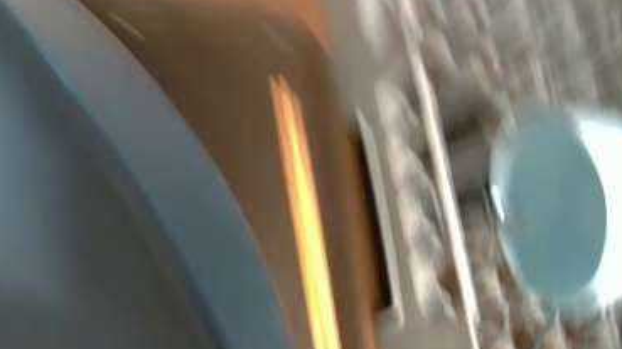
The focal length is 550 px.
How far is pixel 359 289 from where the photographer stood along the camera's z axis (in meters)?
0.395

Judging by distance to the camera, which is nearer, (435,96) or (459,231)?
(459,231)

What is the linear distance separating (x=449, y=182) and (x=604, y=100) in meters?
0.306

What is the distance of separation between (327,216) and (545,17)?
32.0 centimetres

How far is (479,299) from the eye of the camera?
1.434ft

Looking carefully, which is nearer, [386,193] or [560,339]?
[386,193]

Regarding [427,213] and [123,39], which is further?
[123,39]

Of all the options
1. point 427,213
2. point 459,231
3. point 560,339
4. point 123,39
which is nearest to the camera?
point 459,231

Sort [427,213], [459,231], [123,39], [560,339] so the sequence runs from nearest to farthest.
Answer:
[459,231] → [427,213] → [123,39] → [560,339]

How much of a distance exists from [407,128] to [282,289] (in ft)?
0.460

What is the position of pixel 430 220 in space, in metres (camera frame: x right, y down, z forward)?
(0.079, 0.030, 0.363)

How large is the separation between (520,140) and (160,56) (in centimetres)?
25.6

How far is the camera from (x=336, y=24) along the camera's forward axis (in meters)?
0.459

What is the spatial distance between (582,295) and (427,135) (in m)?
0.138

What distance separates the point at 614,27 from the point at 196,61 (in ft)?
1.449

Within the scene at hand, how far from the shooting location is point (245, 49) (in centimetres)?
43.0

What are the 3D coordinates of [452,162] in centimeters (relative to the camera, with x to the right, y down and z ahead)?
(11.8, -0.9, 46.4)

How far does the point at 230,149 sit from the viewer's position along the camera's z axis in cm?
39.9

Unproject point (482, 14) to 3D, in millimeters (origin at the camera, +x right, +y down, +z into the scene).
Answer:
(159, -148, 519)

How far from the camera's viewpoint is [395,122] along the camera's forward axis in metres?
0.386

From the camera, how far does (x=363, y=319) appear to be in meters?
0.388

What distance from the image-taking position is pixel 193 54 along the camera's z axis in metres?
0.412

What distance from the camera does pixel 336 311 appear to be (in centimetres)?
38.4
